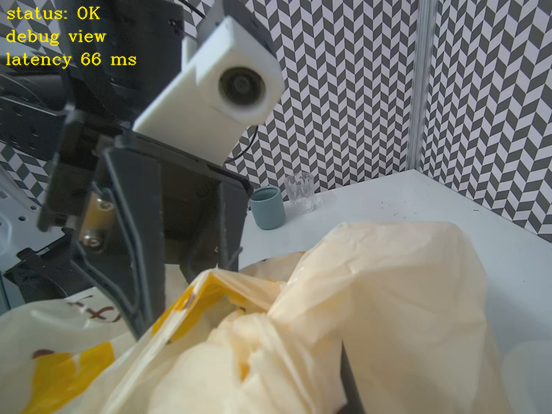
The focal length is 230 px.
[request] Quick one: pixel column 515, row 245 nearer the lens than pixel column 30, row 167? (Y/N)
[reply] Y
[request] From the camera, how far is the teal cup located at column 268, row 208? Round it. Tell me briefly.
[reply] About 54cm from the camera.
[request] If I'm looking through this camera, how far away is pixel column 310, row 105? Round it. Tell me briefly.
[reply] The depth is 62cm.
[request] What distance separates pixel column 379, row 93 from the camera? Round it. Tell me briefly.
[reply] Looks like 63cm.
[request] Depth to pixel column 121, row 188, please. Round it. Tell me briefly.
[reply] Pixel column 121, row 188 sits about 11cm away.
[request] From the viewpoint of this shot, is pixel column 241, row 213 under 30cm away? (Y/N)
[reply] Y
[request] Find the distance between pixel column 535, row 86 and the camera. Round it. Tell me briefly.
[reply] It's about 35cm away.
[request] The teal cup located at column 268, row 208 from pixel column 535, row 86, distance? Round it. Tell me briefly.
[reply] I'd say 53cm.
